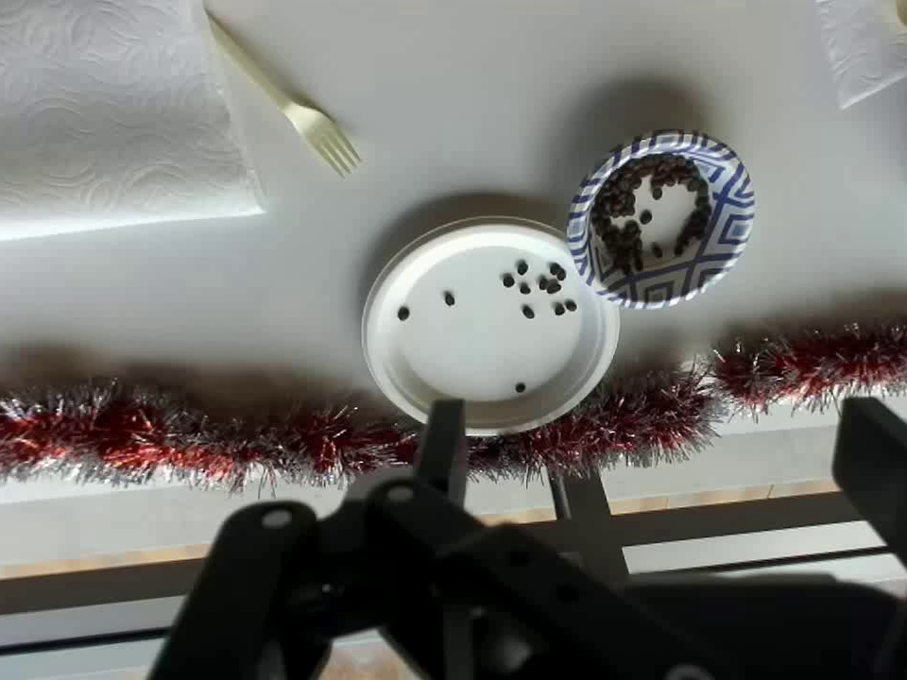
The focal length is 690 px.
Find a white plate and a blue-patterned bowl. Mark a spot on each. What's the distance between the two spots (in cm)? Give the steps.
White plate: at (470, 352), depth ≈ 63.1 cm
Blue-patterned bowl: at (675, 277), depth ≈ 58.6 cm
Difference in the image plane ≈ 18.9 cm
Depth difference = 63.1 - 58.6 = 4.5 cm
Total distance = √(difference in the image plane² + depth difference²) = √(18.9² + 4.5²) = 19.4 cm
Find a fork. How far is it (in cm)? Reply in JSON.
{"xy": [315, 126], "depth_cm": 50.1}
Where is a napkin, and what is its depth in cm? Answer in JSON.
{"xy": [76, 135], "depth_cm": 48.5}
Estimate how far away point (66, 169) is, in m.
0.495
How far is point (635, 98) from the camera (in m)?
0.524
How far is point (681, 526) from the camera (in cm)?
74.4
